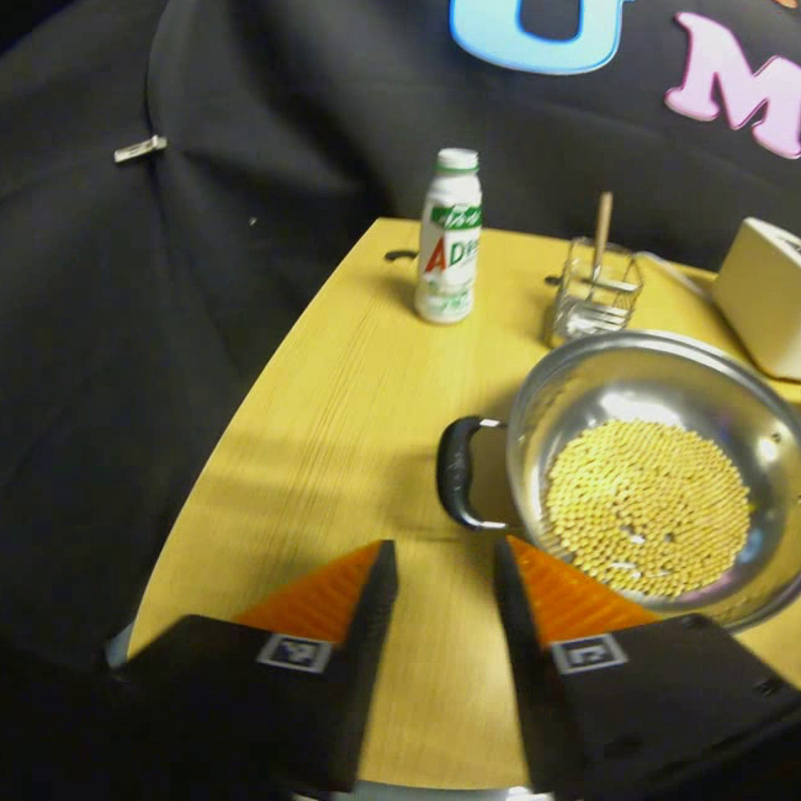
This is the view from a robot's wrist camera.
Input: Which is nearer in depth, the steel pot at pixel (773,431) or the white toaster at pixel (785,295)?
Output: the steel pot
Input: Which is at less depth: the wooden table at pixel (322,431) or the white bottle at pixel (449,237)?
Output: the wooden table
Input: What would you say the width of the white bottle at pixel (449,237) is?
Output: around 5.5cm
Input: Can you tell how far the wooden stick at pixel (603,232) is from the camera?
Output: around 40.9cm
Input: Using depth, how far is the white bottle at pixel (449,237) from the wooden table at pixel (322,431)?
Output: around 22.2cm
